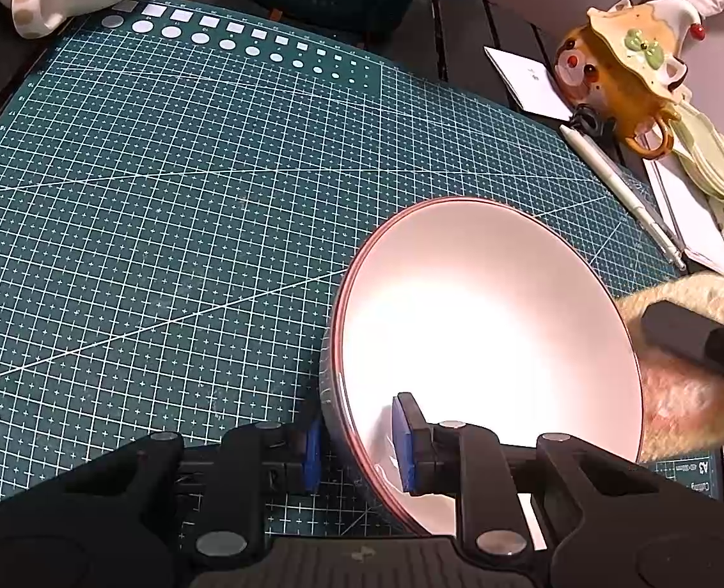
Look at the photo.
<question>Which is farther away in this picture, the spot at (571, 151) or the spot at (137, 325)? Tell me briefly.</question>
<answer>I think the spot at (571, 151).</answer>
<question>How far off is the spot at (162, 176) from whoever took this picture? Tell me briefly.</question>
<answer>It's roughly 0.187 metres from the lens.</answer>
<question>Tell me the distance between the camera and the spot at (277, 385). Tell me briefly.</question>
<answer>It's about 0.171 metres away.</answer>
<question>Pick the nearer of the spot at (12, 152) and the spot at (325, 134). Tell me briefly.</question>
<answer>The spot at (12, 152), by the look of it.</answer>
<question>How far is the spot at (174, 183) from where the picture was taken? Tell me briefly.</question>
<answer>0.187 metres from the camera.</answer>
